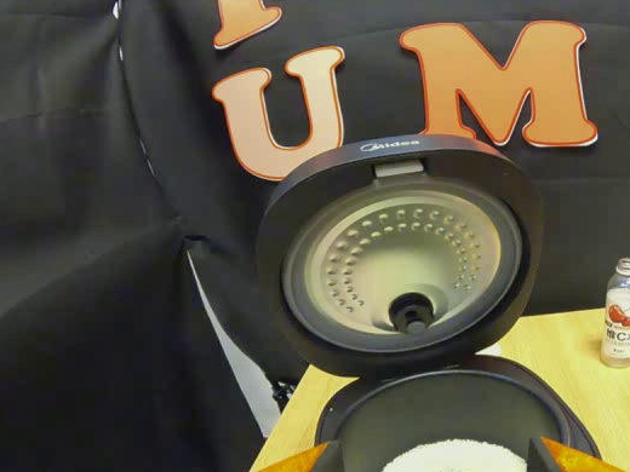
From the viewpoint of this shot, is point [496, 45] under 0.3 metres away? No
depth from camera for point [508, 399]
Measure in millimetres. That's 306 millimetres.
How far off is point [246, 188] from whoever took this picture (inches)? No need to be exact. It's roughly 37 inches from the lens.
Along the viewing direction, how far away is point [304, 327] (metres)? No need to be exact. I'd say 0.34 metres.
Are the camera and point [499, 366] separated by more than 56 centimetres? No
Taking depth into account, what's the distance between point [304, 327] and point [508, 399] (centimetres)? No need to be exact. About 21 centimetres apart.
